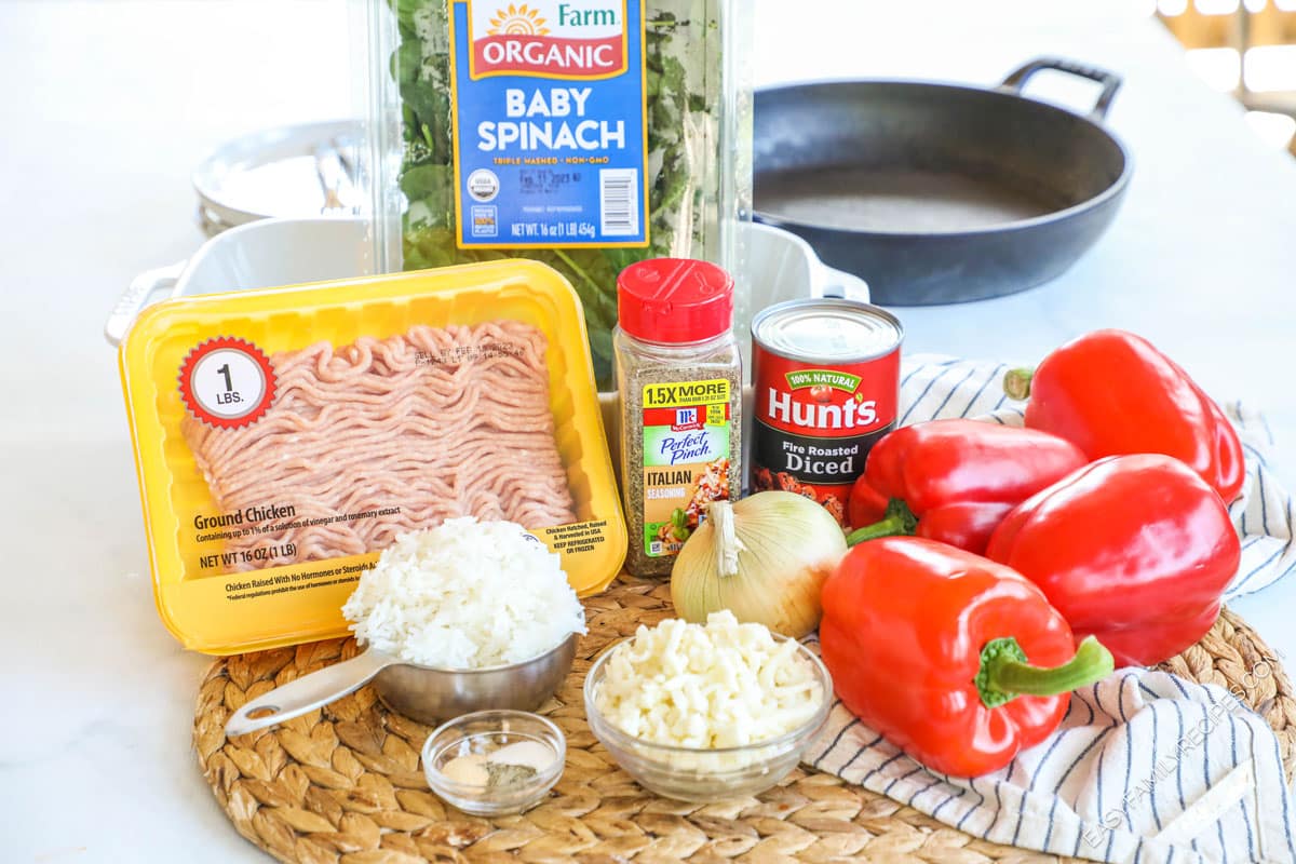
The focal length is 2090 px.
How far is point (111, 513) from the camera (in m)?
1.10
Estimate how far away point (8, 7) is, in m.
1.85
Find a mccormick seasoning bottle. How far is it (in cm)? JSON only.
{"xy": [674, 403], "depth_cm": 98.3}
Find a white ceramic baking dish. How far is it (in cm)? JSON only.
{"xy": [352, 248], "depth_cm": 120.1}
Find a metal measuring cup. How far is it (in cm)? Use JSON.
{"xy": [413, 688], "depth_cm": 90.9}
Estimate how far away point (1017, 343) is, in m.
1.26
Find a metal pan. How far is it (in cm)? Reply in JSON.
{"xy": [939, 180], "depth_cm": 139.7}
